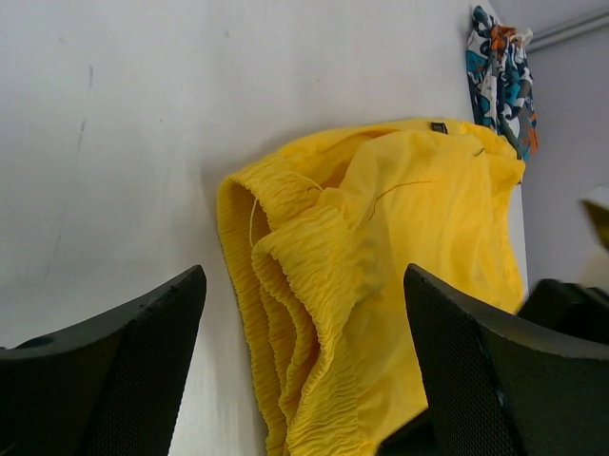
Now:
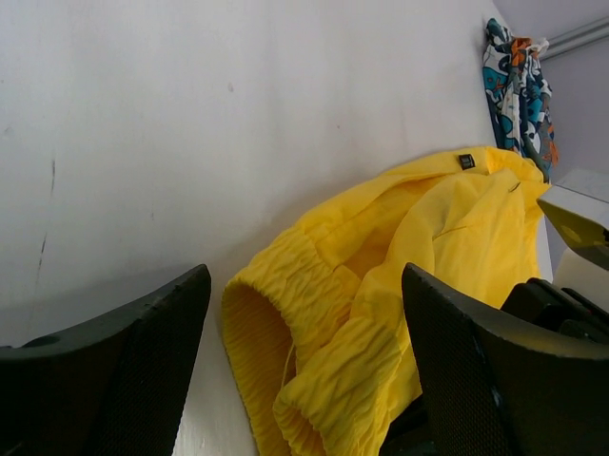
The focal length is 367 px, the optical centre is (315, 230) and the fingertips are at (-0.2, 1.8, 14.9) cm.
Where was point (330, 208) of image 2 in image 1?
[306, 142]
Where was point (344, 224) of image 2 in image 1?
[317, 156]
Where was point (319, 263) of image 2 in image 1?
[294, 180]
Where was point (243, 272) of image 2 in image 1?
[233, 174]
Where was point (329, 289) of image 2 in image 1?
[301, 199]
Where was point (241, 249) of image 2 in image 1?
[233, 165]
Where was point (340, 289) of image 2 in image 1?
[309, 202]
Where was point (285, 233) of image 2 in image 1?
[269, 156]
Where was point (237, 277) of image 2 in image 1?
[228, 177]
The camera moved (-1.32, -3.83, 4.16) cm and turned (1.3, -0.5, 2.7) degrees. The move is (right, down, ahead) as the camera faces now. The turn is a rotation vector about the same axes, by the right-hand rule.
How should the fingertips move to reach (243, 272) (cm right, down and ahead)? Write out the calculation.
Same point in image 1: (233, 174)
Lens distortion: small
Corrected for the turn = (233, 174) rotated by (-1.3, 0.5, -2.7) degrees = (234, 186)
Parallax in y = 186 - 272 = -86 px
Pixels from centre = 186 - 230 = -44 px
Depth = (focal length * move down - pixels from centre * move ahead) / parallax = (367 * (-3.83) - (-44) * 4.16) / (-86) = (-1405.61 - (-183.04)) / (-86) = -1222.57 / (-86) = 14.2 cm
Right of the camera = (x - centre x) * depth / focal length = (243 - 315) * 14.2 / 367 = -2.8 cm
Down from the camera = (y - centre y) * depth / focal length = (272 - 230) * 14.2 / 367 = 1.6 cm
From the fingertips = (right, down, depth) - fingertips = (-2.8, 1.6, 14.2) - (-0.2, 1.8, 14.9) = (-2.6, -0.2, -0.7) cm
Would the fingertips close on that exact spot? maybe
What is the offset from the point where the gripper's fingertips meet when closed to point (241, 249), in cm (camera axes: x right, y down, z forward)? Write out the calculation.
Same point in image 1: (233, 165)
Lens distortion: small
Corrected for the turn = (233, 165) rotated by (-1.3, 0.5, -2.7) degrees = (234, 178)
Parallax in y = 178 - 249 = -71 px
Pixels from centre = 178 - 230 = -52 px
Depth = (focal length * move down - pixels from centre * move ahead) / parallax = (367 * (-3.83) - (-52) * 4.16) / (-71) = (-1405.61 - (-216.32)) / (-71) = -1189.29 / (-71) = 16.8 cm
Right of the camera = (x - centre x) * depth / focal length = (241 - 315) * 16.8 / 367 = -3.4 cm
Down from the camera = (y - centre y) * depth / focal length = (249 - 230) * 16.8 / 367 = 0.9 cm
From the fingertips = (right, down, depth) - fingertips = (-3.4, 0.9, 16.8) - (-0.2, 1.8, 14.9) = (-3.2, -0.9, 1.9) cm
Would the fingertips close on that exact spot? no
